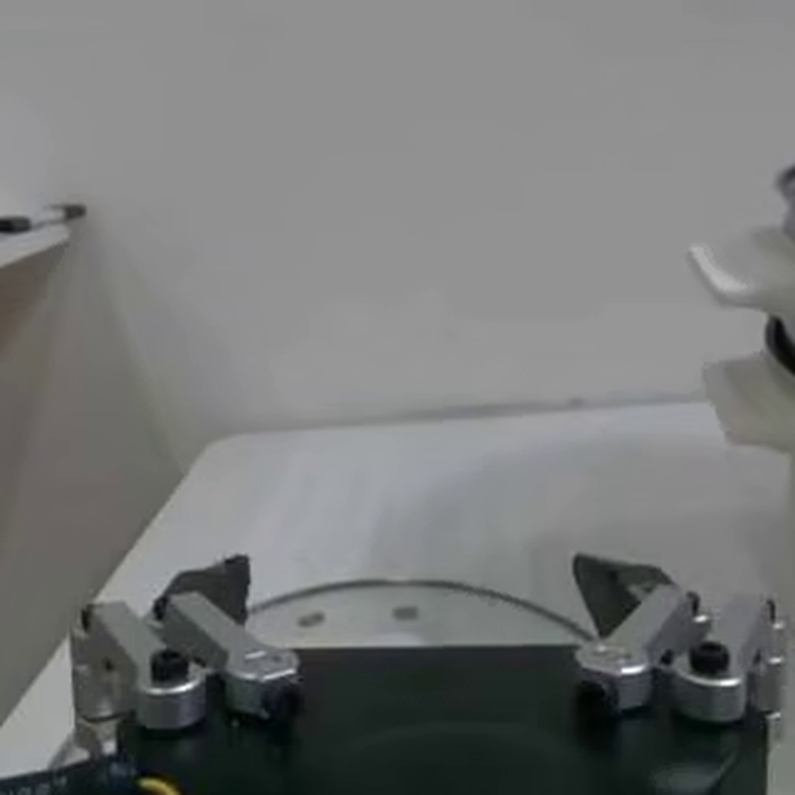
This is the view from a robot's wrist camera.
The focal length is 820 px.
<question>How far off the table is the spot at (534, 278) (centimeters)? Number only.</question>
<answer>11.3</answer>
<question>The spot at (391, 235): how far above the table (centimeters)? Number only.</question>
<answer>16.1</answer>
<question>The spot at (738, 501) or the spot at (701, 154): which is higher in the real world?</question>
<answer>spot at (701, 154)</answer>
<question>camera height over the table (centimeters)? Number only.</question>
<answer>28.0</answer>
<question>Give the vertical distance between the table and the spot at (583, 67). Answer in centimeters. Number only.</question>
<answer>27.2</answer>
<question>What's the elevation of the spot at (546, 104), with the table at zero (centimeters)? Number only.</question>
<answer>24.9</answer>
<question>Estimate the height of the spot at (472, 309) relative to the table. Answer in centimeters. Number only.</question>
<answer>9.2</answer>
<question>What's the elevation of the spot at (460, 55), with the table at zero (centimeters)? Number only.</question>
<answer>29.3</answer>
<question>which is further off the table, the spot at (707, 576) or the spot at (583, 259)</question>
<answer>spot at (583, 259)</answer>
